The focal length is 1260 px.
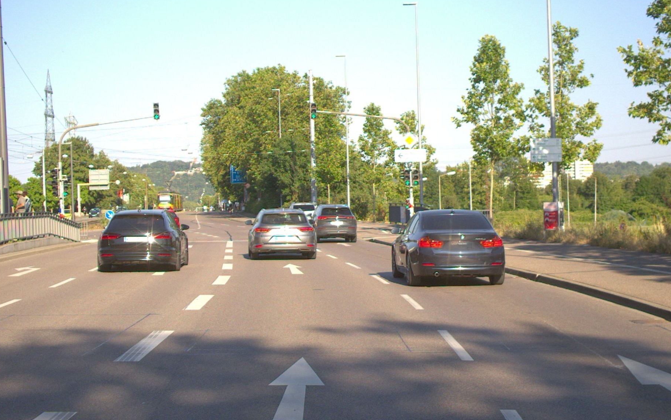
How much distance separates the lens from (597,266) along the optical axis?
26.2 metres

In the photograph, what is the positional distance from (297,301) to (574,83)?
27.2 meters

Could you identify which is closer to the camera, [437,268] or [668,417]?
[668,417]

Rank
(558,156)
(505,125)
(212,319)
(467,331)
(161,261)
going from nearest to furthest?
(467,331), (212,319), (161,261), (558,156), (505,125)

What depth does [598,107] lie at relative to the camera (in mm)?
44819

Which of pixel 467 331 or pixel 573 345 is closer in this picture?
pixel 573 345

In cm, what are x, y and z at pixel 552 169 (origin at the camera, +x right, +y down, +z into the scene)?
(774, -144, 4504)

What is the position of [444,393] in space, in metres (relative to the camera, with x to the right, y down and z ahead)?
(0.90, 1.50, 10.40)

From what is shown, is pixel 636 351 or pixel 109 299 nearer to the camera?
pixel 636 351

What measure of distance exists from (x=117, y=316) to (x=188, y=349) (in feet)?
14.2

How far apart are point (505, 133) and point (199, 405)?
46383 millimetres

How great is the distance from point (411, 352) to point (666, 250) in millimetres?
18206

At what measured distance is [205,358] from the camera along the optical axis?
12616 mm

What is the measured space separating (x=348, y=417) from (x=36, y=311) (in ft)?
33.2

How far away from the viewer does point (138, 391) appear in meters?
10.5

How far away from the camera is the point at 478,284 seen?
23.7m

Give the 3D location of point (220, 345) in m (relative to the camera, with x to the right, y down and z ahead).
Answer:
(-1.25, 1.46, 13.73)

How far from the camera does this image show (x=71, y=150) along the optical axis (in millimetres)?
61364

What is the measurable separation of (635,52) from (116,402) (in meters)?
23.3

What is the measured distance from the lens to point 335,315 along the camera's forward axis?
17254mm

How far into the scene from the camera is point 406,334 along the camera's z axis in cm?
1489

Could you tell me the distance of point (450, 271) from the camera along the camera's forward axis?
73.9 feet

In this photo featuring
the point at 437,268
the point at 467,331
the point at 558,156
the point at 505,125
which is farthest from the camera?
the point at 505,125
